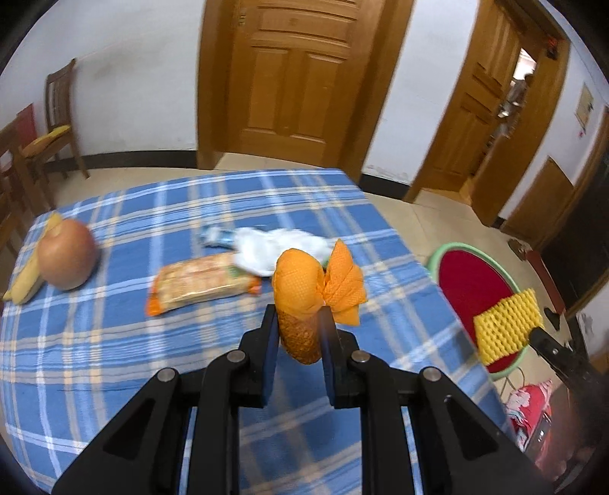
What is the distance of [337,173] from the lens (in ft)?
1.257

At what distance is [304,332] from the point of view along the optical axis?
4.19 inches

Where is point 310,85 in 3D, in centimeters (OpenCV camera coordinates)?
(5.1, -95.9, 110.3)

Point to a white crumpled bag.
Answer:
(277, 248)

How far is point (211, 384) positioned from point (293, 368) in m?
0.117

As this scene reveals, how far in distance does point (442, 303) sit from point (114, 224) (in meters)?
0.405

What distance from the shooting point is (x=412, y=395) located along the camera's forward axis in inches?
2.47

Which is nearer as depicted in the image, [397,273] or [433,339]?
[433,339]

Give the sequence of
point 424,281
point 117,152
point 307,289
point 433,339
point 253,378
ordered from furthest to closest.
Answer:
point 117,152
point 424,281
point 433,339
point 307,289
point 253,378

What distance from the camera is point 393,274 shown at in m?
0.249

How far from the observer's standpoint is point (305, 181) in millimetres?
342

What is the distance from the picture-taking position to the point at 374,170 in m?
1.294

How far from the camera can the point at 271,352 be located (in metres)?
0.089

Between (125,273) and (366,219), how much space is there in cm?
29.8

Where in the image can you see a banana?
(27, 281)

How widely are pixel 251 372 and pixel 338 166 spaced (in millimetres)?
1517

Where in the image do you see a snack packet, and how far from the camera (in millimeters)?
(201, 284), 178 millimeters

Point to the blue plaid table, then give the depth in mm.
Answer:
(152, 342), 151 mm

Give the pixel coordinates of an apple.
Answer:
[66,255]

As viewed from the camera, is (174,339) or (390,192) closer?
(174,339)

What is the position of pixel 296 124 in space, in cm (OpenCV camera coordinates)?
(-3.3, -79.0, 129.9)

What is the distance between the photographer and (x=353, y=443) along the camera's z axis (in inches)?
5.08
